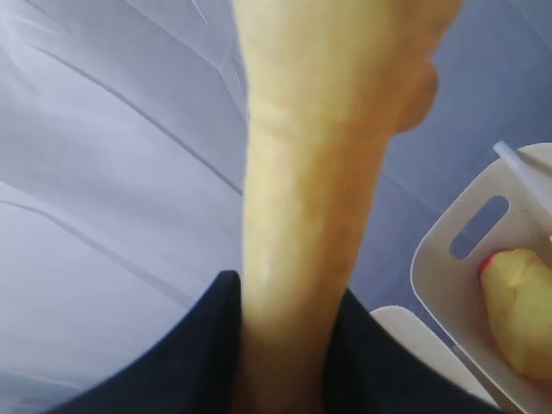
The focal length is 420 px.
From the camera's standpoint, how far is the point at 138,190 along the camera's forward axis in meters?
0.504

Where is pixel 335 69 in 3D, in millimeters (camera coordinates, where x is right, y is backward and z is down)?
(10, -70, -19)

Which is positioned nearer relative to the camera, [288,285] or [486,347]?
[288,285]

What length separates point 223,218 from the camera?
53.4 centimetres

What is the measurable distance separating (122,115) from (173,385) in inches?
17.68

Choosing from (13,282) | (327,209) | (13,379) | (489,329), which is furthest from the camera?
(13,379)

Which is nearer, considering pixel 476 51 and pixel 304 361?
pixel 304 361

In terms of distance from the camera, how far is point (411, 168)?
1.838 ft

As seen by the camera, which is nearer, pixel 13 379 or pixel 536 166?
pixel 536 166

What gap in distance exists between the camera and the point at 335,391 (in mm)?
88

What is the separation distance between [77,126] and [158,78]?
103 mm

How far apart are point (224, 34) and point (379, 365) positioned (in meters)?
0.446

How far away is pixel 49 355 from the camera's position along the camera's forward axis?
571mm

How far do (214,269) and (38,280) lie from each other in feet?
0.697

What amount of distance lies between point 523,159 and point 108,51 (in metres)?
0.422

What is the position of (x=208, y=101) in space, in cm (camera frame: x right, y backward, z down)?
(-7.6, -48.4, -9.8)

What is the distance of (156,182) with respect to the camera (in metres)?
0.504

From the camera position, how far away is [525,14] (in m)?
0.519

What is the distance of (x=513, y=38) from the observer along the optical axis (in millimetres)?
526

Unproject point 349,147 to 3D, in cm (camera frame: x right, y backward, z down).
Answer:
(1.3, -7.5, -0.7)

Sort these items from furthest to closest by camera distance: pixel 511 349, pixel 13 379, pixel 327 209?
pixel 13 379
pixel 511 349
pixel 327 209

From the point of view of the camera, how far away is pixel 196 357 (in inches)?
2.92

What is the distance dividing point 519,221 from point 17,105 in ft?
1.746
